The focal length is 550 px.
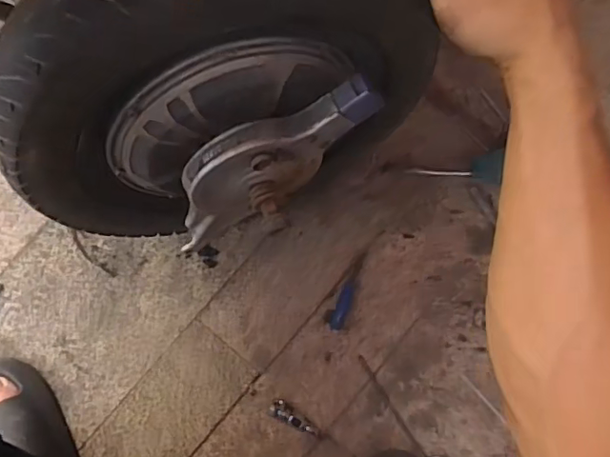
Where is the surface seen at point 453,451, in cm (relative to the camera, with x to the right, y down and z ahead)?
(17.3, 26.2, 62.0)

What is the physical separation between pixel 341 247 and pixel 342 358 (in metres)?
0.131

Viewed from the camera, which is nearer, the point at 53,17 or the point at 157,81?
the point at 53,17

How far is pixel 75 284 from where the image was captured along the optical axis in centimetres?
63.2

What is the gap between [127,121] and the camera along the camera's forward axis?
0.410 metres

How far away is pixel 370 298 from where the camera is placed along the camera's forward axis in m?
0.649

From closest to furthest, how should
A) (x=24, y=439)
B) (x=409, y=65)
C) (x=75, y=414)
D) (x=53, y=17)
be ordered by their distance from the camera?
1. (x=53, y=17)
2. (x=409, y=65)
3. (x=24, y=439)
4. (x=75, y=414)

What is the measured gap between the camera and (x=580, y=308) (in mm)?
264

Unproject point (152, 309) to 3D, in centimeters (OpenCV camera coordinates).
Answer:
(-17.6, 9.6, 63.2)

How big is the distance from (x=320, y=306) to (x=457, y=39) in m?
0.393

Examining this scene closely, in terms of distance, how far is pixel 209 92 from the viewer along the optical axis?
0.397 metres

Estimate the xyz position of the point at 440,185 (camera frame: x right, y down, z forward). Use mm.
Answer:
(163, -50, 669)

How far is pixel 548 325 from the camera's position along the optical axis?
0.887 feet

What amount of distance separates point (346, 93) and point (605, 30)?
1.513 feet

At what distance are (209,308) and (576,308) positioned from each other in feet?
1.461

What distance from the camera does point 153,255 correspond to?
0.642 m

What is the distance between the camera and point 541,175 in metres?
0.287

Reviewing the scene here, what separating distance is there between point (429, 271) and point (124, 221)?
35.9cm

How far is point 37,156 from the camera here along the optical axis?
0.393 meters

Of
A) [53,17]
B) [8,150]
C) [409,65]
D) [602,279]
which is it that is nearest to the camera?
[602,279]

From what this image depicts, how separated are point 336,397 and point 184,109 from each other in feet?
1.258
